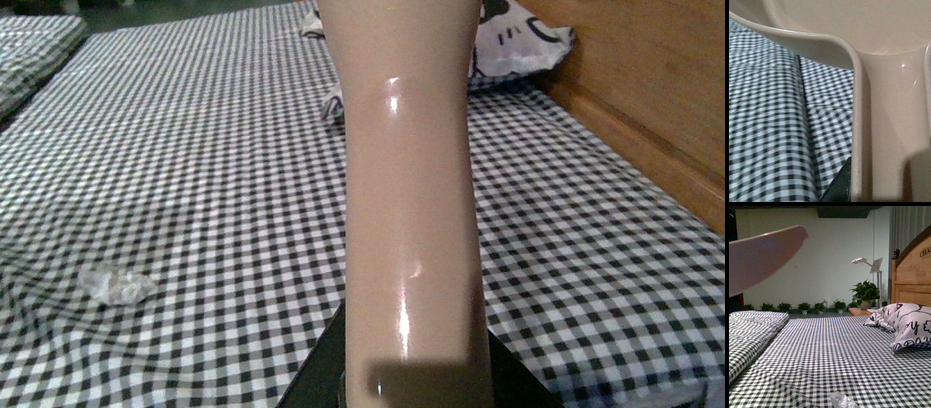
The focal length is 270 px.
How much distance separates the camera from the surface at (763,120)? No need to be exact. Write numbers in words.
twenty-two inches
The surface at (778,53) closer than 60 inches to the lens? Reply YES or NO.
YES
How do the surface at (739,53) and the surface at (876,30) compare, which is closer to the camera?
the surface at (876,30)
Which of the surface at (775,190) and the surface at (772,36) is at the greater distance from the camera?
the surface at (775,190)
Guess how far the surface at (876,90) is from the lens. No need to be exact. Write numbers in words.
four inches
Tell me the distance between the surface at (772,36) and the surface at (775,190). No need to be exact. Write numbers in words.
thirteen inches
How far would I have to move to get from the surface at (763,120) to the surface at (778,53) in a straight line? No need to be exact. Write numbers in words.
twelve inches
